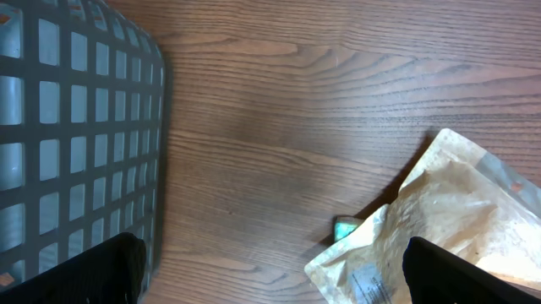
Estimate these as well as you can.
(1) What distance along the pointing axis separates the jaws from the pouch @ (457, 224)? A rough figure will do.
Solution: About 0.10 m, forward only.
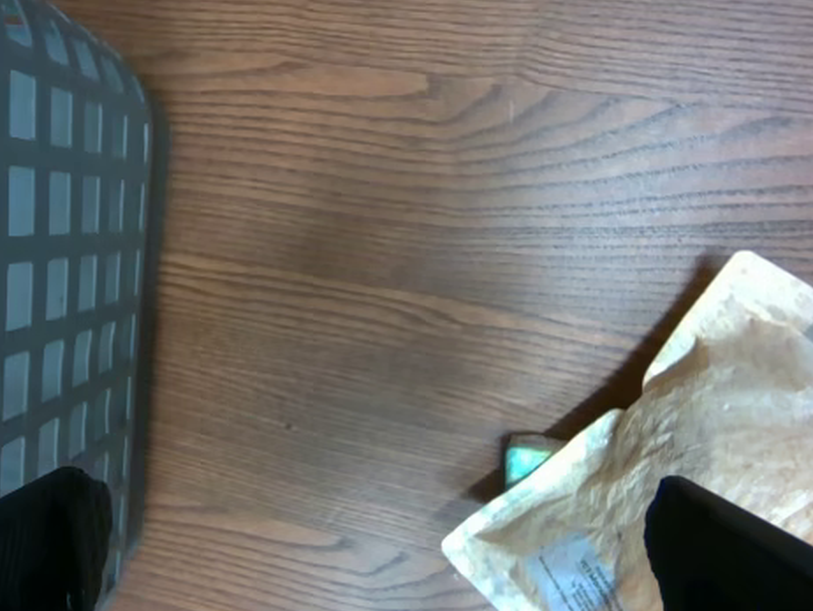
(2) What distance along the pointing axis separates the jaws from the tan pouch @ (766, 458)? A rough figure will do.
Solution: About 0.11 m, forward only.
